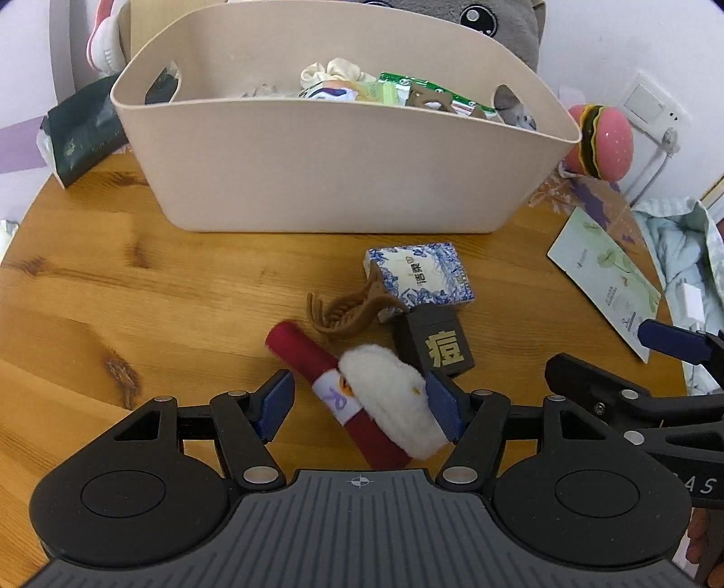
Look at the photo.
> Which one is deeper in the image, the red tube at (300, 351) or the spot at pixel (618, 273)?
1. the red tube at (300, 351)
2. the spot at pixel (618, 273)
2. the spot at pixel (618, 273)
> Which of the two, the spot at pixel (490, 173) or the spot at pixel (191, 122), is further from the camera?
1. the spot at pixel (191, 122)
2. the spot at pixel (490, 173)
2. the spot at pixel (490, 173)
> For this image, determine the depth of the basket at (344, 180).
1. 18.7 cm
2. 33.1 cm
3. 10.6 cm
1. 18.7 cm
